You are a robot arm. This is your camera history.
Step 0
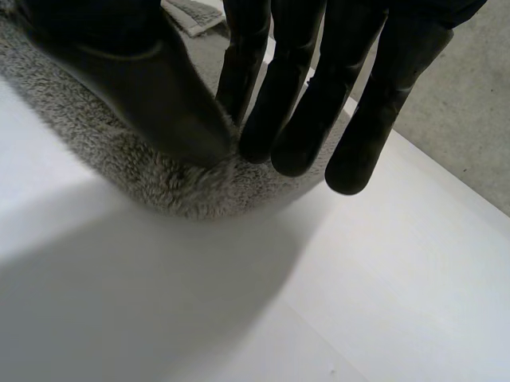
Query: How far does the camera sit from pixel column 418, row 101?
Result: 55.6 centimetres
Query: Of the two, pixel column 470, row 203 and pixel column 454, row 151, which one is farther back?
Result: Pixel column 454, row 151
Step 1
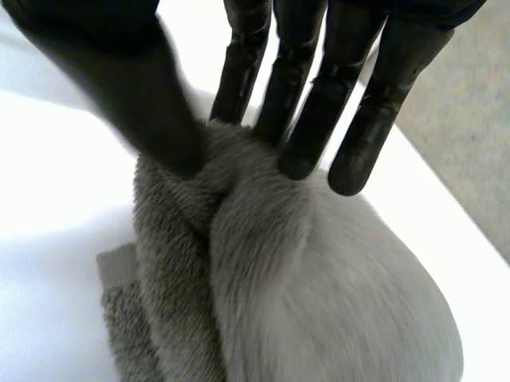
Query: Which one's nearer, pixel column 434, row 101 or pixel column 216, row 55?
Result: Pixel column 216, row 55
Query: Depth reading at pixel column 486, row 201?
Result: 59.8 centimetres
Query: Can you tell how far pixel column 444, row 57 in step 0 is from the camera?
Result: 51.9 centimetres
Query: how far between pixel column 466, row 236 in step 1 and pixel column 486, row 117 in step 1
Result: 26.2 centimetres
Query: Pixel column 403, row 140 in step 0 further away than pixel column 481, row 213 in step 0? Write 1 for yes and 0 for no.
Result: 1
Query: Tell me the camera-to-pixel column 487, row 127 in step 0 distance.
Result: 51.8 centimetres
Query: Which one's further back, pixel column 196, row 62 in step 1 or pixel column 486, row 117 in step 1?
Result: Pixel column 486, row 117 in step 1
